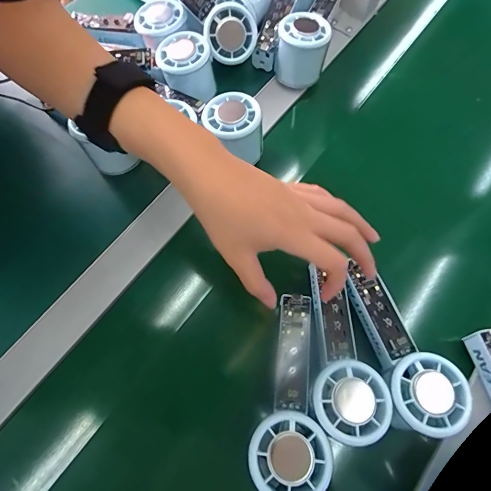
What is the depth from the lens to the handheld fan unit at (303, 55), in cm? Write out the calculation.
Edges: (303, 12), (303, 89)
Physical span across the line of sight ≈ 9.0 cm
Apparent span = 89 − 12 = 77 px
Focal length ≈ 360 px
Depth = focal length × physical span ÷ apparent span = 360 × 9.0 ÷ 77 = 42.1 cm
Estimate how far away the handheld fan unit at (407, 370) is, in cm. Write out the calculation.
Edges: (378, 275), (433, 438)
Physical span across the line of sight ≈ 14.3 cm
Apparent span = √((433 − 378)² + (438 − 275)²) = 172 px
Depth = focal length × physical span ÷ apparent span = 360 × 14.3 ÷ 172 = 29.9 cm
